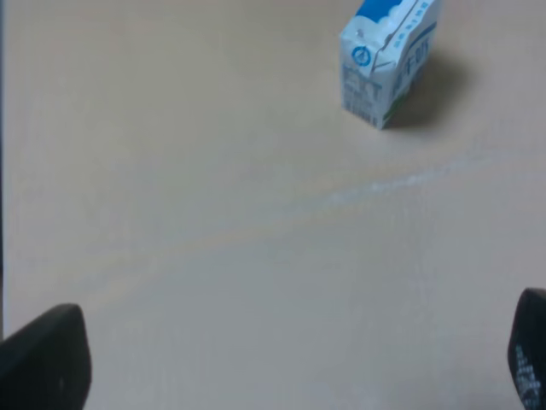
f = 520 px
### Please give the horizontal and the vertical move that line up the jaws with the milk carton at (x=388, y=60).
6.8 cm to the right / 3.3 cm up.

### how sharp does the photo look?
a bit soft and blurry

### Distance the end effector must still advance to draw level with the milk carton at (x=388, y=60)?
Approx. 23.7 cm.

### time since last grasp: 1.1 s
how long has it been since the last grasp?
1.1 s

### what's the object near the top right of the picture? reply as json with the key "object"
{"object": "small carton"}

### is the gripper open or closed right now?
the gripper is open.

